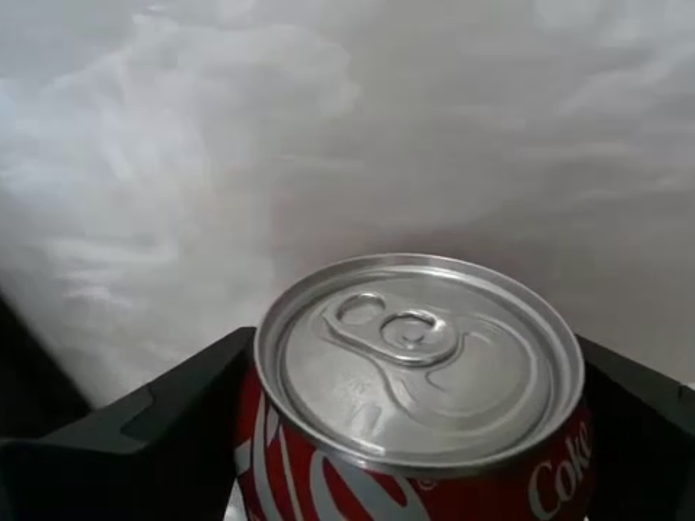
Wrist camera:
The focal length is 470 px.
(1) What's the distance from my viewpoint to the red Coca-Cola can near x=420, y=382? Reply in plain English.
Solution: The red Coca-Cola can near x=420, y=382 appears at a camera distance of 77 mm.
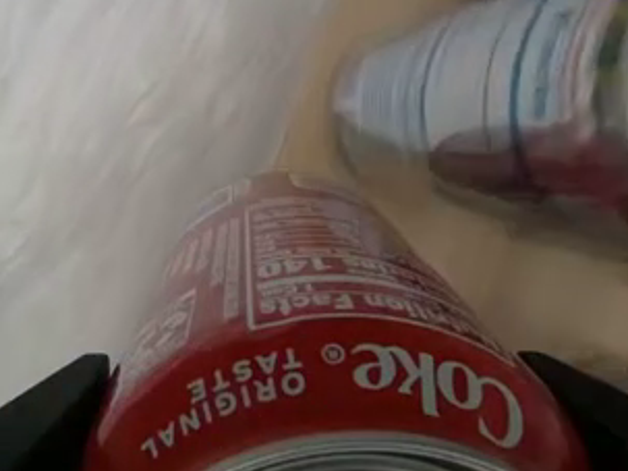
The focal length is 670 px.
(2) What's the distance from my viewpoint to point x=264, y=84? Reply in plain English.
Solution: Point x=264, y=84 appears at a camera distance of 359 mm.
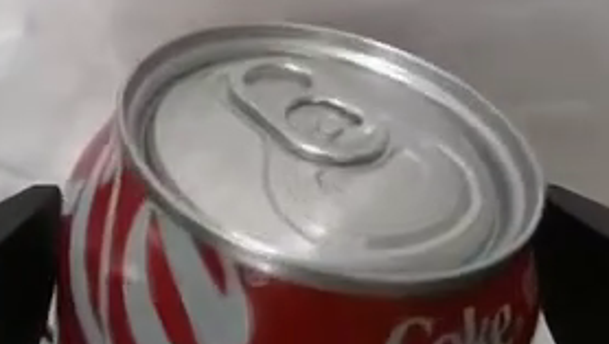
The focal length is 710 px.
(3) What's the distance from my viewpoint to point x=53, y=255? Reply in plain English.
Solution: Point x=53, y=255 appears at a camera distance of 101 mm.
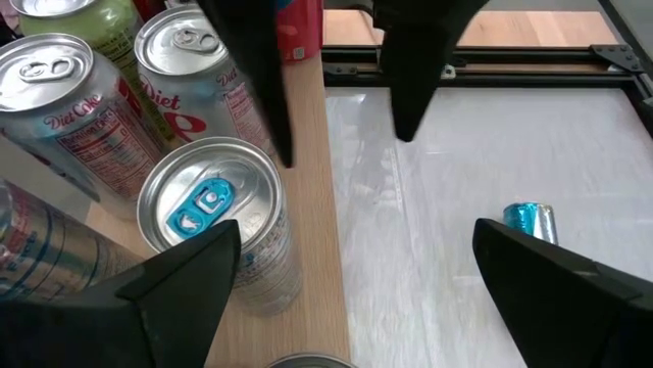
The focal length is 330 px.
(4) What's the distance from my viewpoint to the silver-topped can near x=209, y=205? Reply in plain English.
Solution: The silver-topped can near x=209, y=205 appears at a camera distance of 121 mm.
